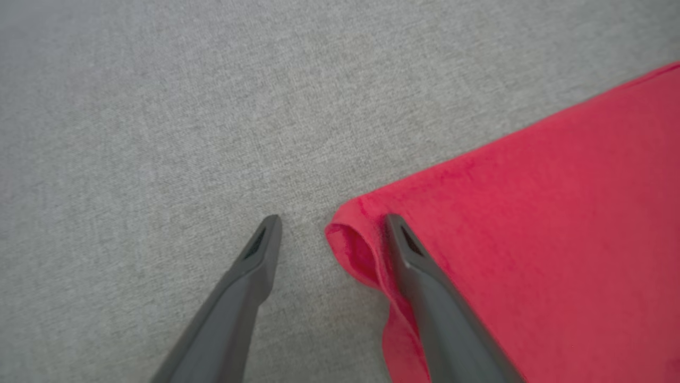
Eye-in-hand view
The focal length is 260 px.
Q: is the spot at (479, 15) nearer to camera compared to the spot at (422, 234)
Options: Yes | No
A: No
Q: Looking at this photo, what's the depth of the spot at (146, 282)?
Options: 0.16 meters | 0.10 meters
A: 0.10 meters
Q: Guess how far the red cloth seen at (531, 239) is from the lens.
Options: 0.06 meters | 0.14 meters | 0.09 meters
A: 0.09 meters
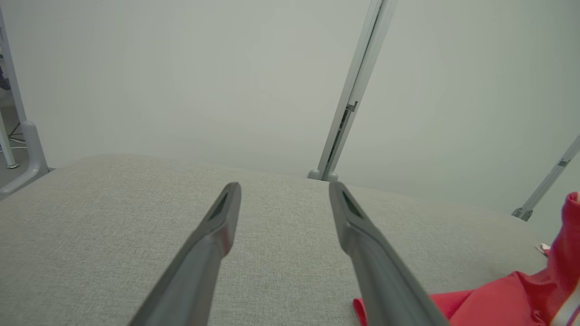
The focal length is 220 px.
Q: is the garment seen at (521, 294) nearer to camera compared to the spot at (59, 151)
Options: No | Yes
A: Yes
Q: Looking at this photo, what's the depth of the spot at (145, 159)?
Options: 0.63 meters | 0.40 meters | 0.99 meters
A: 0.40 meters
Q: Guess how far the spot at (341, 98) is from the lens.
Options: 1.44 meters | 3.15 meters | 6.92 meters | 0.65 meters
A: 0.65 meters
